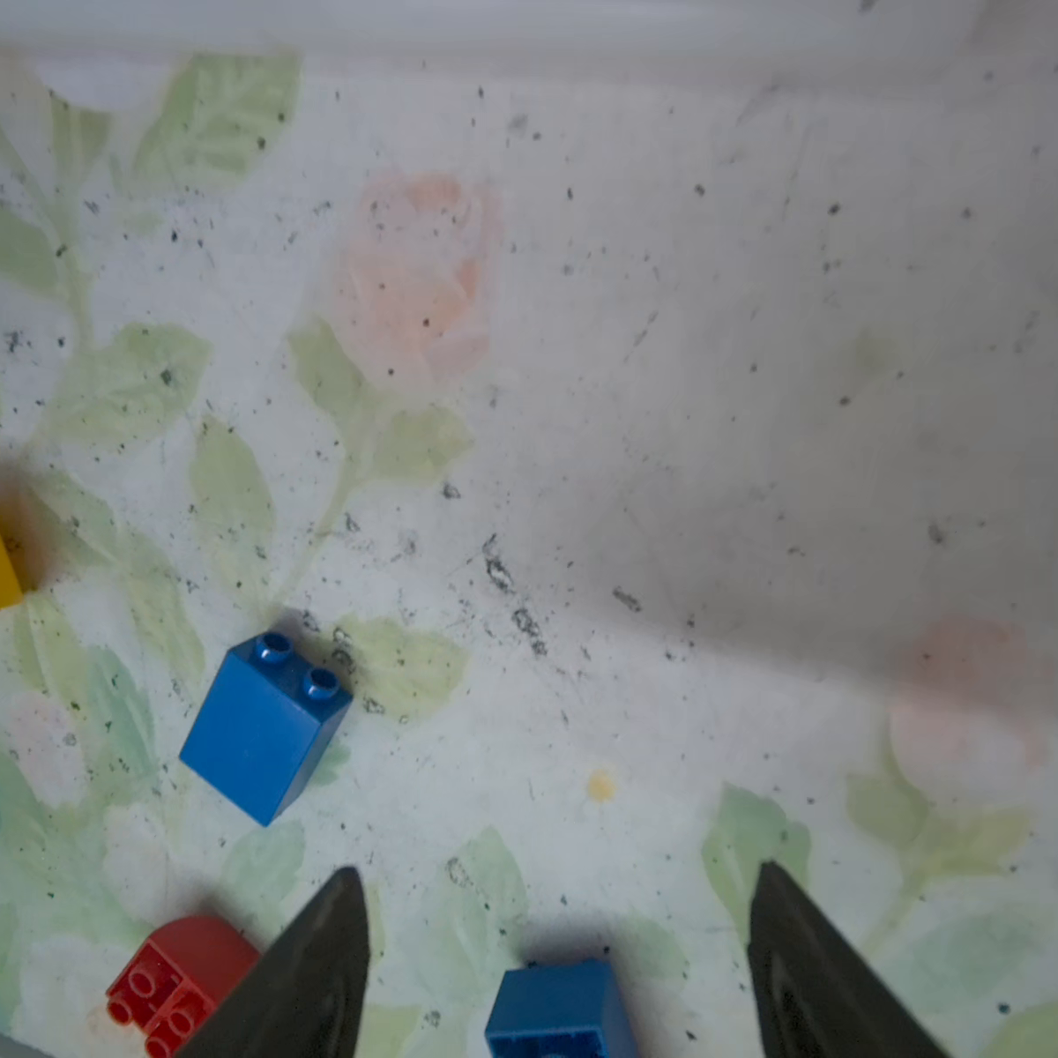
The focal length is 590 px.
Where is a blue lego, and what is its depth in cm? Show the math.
Pixel: (271, 714)
Opposite edges: (225, 796), (299, 657)
Apparent span = sqrt((299 - 225)^2 + (796 - 657)^2) = 157 px
Physical span ≈ 4.1 cm
Depth = focal length * physical span / apparent span = 590 * 4.1 / 157 = 15.4 cm
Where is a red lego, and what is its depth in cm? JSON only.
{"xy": [189, 964], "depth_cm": 18.1}
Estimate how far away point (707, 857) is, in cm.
15.4
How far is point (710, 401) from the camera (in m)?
0.13
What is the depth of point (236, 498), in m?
0.17
